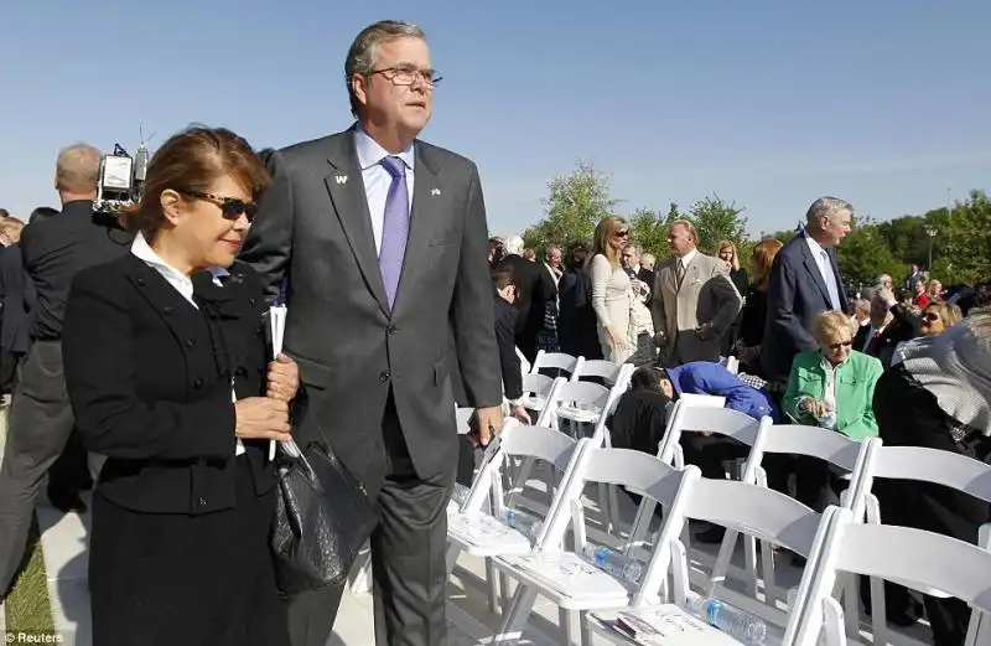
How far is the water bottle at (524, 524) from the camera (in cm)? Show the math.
Endpoints: (503, 510), (540, 534)
Real size: about 17.5 cm
Apparent size = sqrt((540 - 503)^2 + (534 - 510)^2) = 44 px
Focal length: about 950 px
Depth = focal length * real size / apparent size = 950 * 17.5 / 44 = 377.8 cm
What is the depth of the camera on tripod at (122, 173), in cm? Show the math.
Endpoints: (118, 143), (109, 212)
Real size: about 23.9 cm
Apparent size = sqrt((118 - 109)^2 + (212 - 143)^2) = 70 px
Depth = focal length * real size / apparent size = 950 * 23.9 / 70 = 324.4 cm
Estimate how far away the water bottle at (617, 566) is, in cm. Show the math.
Endpoints: (583, 550), (642, 574)
Real size: about 22.4 cm
Apparent size = sqrt((642 - 583)^2 + (574 - 550)^2) = 64 px
Depth = focal length * real size / apparent size = 950 * 22.4 / 64 = 332.5 cm
